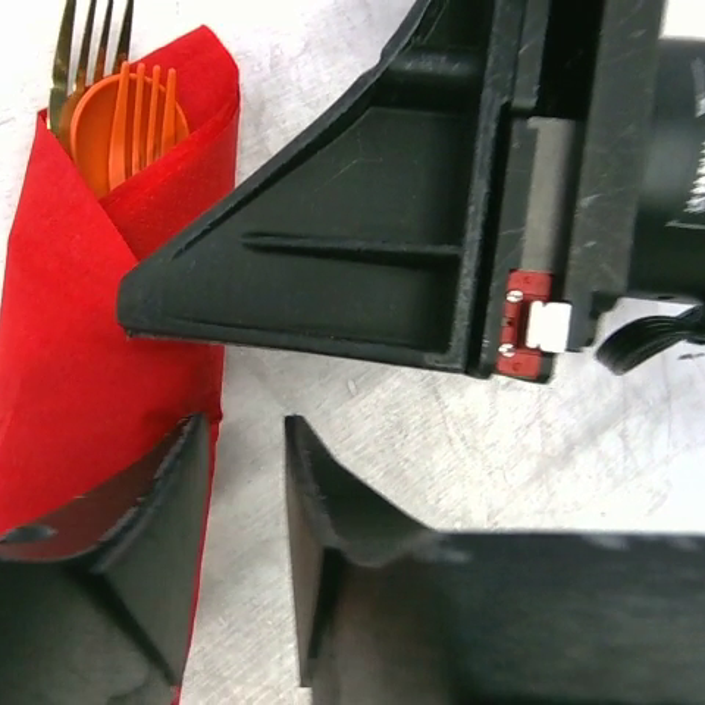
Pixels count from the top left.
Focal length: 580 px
Counting pixel columns from the left edge, does the silver fork at (66, 94) come before the middle column?
yes
A hand reaching in from which edge of the photo is more likely to knock the orange utensil at (128, 121), left or right?
left
When adding a border on one side to centre the red napkin at (85, 400), which side is left without a border, right or left?
right
